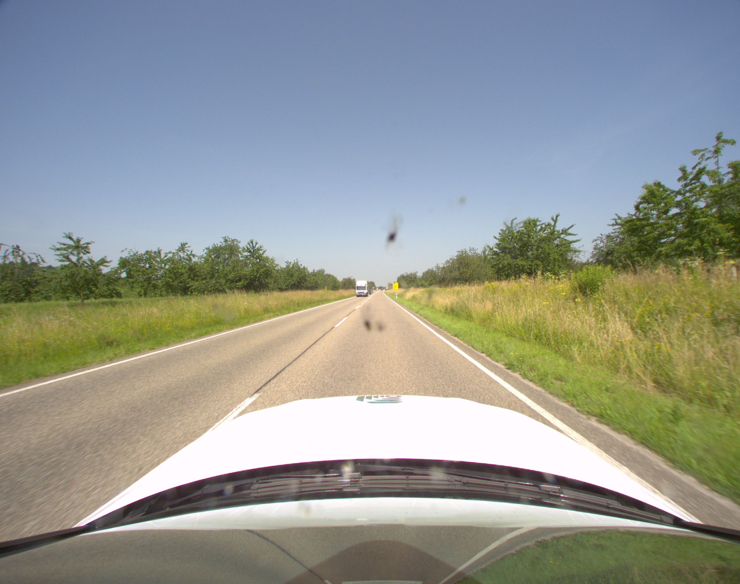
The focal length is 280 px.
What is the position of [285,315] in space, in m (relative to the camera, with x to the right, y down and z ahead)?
(-5.53, 1.55, 17.03)

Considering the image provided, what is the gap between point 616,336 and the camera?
5.45 meters

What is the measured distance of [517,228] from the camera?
28.3m

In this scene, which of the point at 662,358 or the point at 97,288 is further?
the point at 97,288

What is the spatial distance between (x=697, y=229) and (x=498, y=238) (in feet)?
59.4

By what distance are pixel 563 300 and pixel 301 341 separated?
8.37 metres

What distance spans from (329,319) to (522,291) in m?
9.28

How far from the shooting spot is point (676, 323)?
5013 millimetres

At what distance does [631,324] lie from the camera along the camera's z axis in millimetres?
6392

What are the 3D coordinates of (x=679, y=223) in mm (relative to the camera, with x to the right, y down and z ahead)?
(12480, -2708, 11344)

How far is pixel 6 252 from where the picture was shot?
23543 millimetres

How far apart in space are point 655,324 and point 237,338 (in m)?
10.9

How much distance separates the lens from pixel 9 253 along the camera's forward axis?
23.7 metres

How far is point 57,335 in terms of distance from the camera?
313 inches

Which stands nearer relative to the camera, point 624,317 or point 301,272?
point 624,317

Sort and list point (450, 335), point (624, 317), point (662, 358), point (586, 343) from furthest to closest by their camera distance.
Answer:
1. point (450, 335)
2. point (624, 317)
3. point (586, 343)
4. point (662, 358)

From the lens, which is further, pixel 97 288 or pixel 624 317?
pixel 97 288

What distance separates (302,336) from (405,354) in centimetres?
415

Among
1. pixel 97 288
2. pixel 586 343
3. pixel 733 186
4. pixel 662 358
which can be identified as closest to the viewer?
pixel 662 358

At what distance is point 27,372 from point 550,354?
10.5 m

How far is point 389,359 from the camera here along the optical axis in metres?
6.15

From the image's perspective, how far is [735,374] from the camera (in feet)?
12.3

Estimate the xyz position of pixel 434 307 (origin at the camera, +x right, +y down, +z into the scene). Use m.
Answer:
(4.68, 1.37, 21.80)
